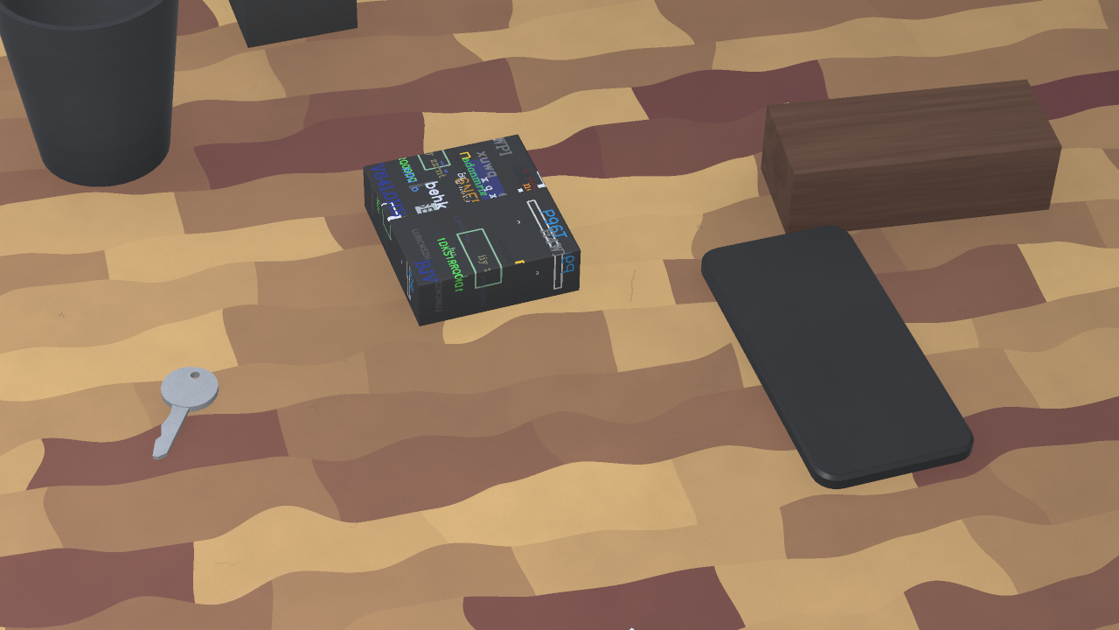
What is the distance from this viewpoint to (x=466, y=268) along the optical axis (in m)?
1.072

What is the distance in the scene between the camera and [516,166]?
44.19 inches

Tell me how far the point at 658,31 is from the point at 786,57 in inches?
2.58

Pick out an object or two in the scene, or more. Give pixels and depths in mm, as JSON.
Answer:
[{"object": "key", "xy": [184, 402], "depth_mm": 1041}, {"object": "block", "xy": [909, 157], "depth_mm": 1114}]

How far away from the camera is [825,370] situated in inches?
41.56

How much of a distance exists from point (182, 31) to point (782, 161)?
31.6 cm

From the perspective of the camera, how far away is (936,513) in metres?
1.009

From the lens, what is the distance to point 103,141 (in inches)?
44.17

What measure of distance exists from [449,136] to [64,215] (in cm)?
18.4

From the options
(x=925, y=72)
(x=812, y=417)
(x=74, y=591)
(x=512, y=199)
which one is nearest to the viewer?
(x=74, y=591)

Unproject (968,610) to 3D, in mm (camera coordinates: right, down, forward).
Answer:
(160, 115, 972)

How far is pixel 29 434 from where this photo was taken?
1029mm

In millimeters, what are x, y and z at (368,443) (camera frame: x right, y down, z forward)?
(-79, 53, 1030)

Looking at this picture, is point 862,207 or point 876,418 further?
point 862,207

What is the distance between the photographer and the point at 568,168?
1162 mm

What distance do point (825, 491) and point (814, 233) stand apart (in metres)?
0.150

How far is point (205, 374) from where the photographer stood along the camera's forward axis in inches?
41.44

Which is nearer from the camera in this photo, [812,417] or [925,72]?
[812,417]
